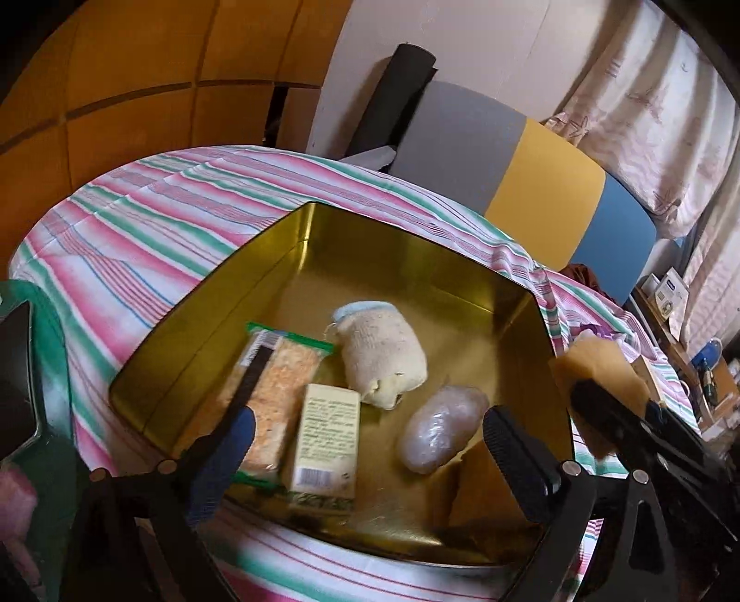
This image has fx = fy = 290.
**Question:** I need to know which is nearer the camera, the gold tin or the tan sponge.
a: the gold tin
b: the tan sponge
**Answer:** b

**Question:** What's the 3D distance the gold tin at [194, 296] to the tan sponge at [481, 491]?
a: 33 centimeters
b: 21 centimeters
c: 13 centimeters
**Answer:** b

**Question:** teleop here, will the cream knitted sock fit between the pads at 10 centimeters open?
a: Yes
b: No
**Answer:** a

**Question:** Of the pale yellow box and the cracker pack, which lies nearer to the camera?
a: the pale yellow box
b: the cracker pack
**Answer:** a

